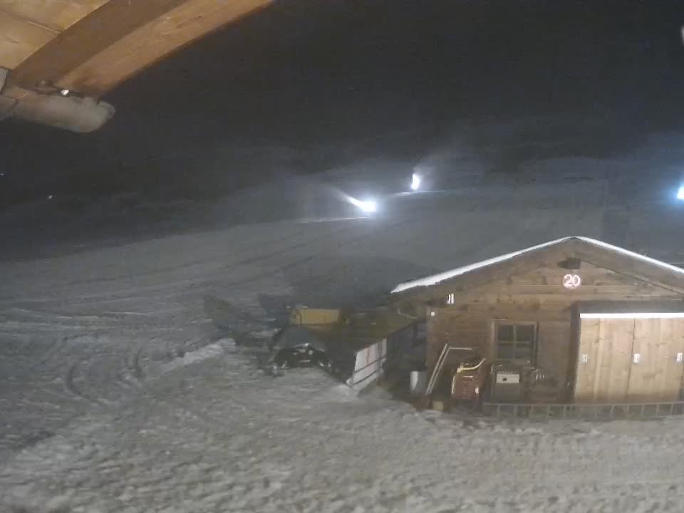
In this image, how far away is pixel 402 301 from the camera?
37.2ft

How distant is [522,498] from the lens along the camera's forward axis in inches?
303

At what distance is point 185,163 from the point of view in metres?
49.5

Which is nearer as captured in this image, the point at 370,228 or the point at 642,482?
the point at 642,482

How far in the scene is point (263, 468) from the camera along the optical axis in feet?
28.4

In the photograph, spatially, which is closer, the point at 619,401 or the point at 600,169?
the point at 619,401

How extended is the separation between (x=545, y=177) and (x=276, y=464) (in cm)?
4495

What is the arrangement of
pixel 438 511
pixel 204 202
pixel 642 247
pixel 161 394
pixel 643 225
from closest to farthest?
pixel 438 511 → pixel 161 394 → pixel 642 247 → pixel 643 225 → pixel 204 202

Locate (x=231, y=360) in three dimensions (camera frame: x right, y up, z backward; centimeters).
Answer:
(-274, -257, -1405)

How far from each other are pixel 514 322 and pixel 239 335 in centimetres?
800

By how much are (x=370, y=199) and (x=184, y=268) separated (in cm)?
2356

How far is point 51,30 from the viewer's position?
1.89m

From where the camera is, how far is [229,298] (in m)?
20.2

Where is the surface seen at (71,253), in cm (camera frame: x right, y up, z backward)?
(-1351, 16, -2856)

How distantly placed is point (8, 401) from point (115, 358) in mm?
3101

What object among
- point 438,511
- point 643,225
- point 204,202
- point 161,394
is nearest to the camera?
point 438,511

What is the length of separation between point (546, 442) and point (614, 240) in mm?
20828

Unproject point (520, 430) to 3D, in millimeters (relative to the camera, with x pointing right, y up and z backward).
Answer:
(3121, -3045, -9821)

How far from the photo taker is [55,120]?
2.21 meters

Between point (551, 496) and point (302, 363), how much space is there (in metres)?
6.83

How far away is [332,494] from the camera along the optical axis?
311 inches

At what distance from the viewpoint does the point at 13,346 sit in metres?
15.0

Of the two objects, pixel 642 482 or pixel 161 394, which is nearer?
pixel 642 482
